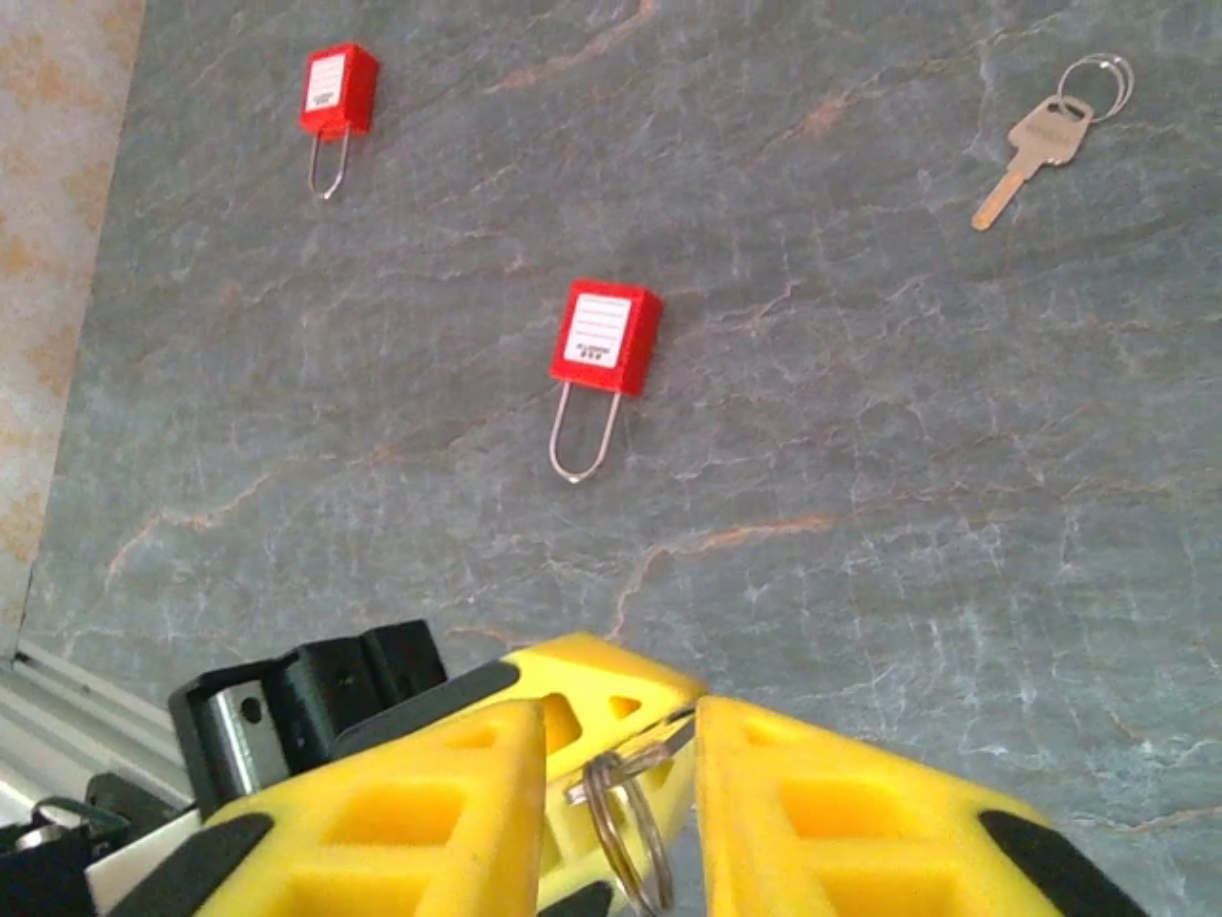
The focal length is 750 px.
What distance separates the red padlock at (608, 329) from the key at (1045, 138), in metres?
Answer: About 0.178 m
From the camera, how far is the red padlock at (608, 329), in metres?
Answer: About 0.321 m
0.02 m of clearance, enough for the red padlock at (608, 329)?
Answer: No
